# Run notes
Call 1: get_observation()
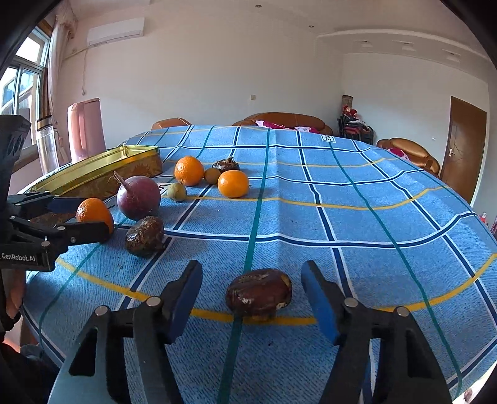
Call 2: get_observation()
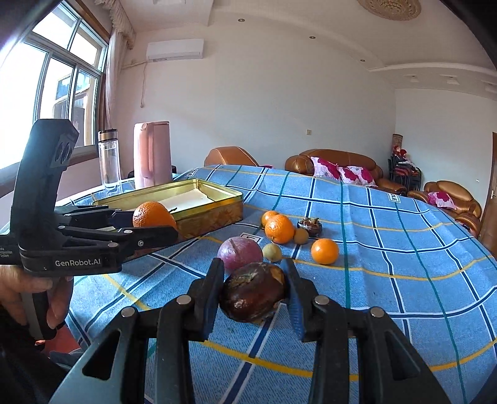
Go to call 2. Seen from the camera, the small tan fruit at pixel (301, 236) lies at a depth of eleven inches.
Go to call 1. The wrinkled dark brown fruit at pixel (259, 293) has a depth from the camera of four inches.
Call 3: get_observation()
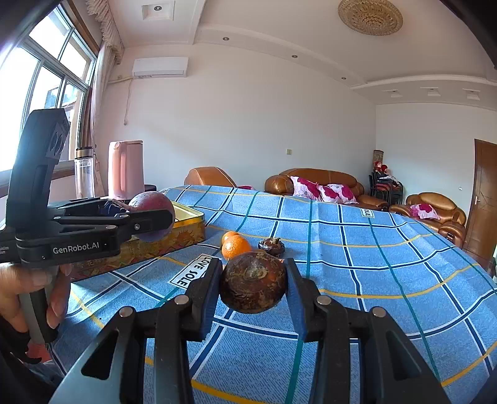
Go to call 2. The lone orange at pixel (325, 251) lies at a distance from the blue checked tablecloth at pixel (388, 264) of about five inches.
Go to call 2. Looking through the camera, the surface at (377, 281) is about eight inches away.
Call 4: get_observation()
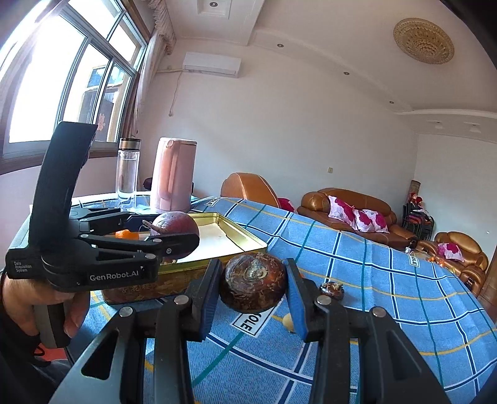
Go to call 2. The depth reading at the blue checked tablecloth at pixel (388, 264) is nine inches.
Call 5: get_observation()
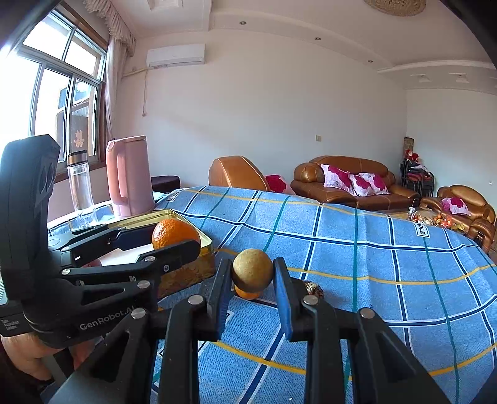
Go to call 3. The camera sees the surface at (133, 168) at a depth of twenty inches.
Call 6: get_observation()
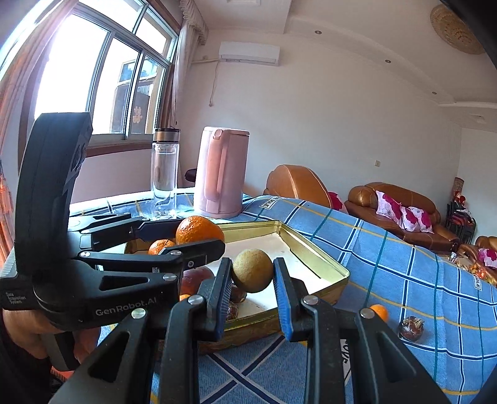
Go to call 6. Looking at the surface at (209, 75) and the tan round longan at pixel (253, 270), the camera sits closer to the tan round longan at pixel (253, 270).
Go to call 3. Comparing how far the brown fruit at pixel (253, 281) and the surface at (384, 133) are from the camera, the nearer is the brown fruit at pixel (253, 281).
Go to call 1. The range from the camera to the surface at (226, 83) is ninety-one inches.
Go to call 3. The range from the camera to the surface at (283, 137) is one hundred thirteen inches.
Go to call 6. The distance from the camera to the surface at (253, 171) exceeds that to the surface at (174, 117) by twenty-one inches.
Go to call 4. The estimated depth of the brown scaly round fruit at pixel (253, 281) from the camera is four inches.
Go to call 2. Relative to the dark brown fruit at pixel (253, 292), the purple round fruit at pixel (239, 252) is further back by four inches.
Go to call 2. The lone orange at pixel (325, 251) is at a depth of nine inches.
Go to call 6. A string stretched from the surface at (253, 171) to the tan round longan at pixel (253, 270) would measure ninety-eight inches.
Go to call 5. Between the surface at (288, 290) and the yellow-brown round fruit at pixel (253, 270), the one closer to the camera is the surface at (288, 290).
